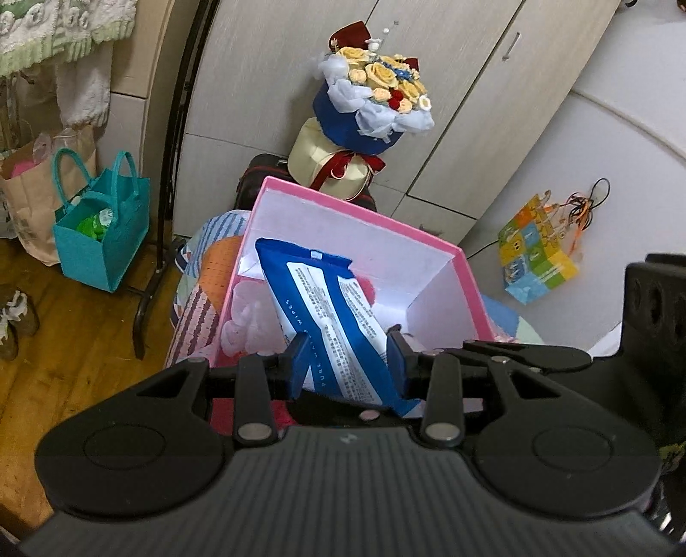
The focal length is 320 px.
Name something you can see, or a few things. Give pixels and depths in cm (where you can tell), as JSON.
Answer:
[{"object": "flower bouquet", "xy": [373, 103], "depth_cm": 51.6}, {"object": "patterned table", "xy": [202, 296]}, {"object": "pink box", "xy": [467, 274], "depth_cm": 28.9}, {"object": "teal bag", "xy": [101, 240]}, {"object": "white plush toy", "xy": [253, 326]}, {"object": "blue wipes pack", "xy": [330, 317], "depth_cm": 16.3}]

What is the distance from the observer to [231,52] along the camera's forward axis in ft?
2.004

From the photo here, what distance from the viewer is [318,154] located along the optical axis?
0.655m

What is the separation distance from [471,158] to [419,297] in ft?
2.528

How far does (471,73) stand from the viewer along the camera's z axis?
72.7 centimetres

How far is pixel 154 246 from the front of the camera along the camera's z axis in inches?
38.50

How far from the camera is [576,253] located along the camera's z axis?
28.46 inches

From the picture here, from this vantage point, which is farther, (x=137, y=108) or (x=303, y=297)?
(x=137, y=108)

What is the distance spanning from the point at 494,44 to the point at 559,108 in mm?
404

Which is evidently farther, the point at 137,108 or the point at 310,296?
the point at 137,108

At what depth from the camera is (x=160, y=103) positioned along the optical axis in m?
0.795

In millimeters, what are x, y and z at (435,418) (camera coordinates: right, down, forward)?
(20, 34, 63)

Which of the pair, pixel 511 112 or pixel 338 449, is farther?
pixel 511 112

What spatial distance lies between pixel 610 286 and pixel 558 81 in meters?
0.661

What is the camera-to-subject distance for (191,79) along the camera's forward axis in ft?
2.212

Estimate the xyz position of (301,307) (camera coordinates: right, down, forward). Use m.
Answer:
(-0.022, 0.022, 0.160)

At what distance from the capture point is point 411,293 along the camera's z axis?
1.141ft

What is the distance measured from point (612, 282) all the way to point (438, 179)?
2.058ft
